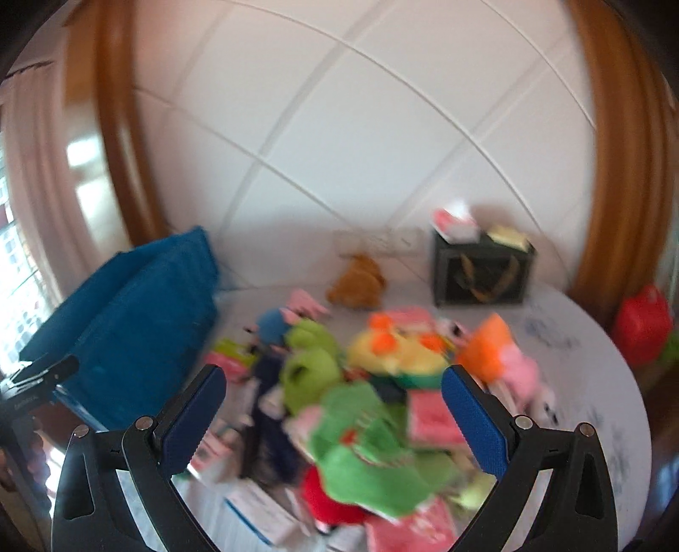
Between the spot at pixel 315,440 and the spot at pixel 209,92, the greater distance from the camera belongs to the spot at pixel 209,92.
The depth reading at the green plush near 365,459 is 27.2 centimeters.
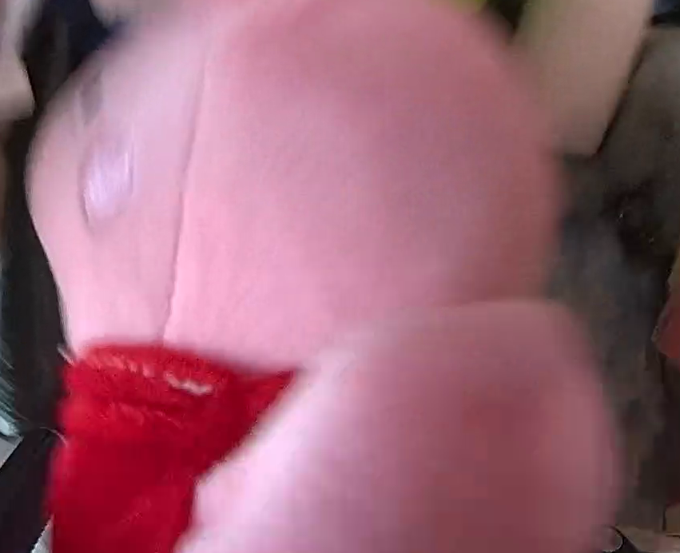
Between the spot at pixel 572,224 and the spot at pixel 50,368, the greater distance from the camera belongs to the spot at pixel 572,224.
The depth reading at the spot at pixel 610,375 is 16.6 centimeters.
